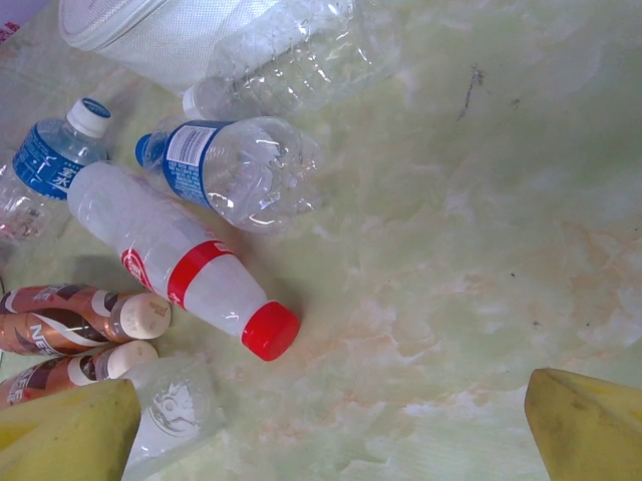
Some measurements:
Q1. From a fixed spot the same distance from both, which of the blue-capped bottle near column 248, row 169 or the red cap near column 271, row 331 would need more zoom to fill the frame?
A1. the red cap

Q2. Would you advise leaving a smaller empty area for the red cap near column 271, row 331 than for the blue-capped bottle near column 248, row 169 on a desk?
A2. yes

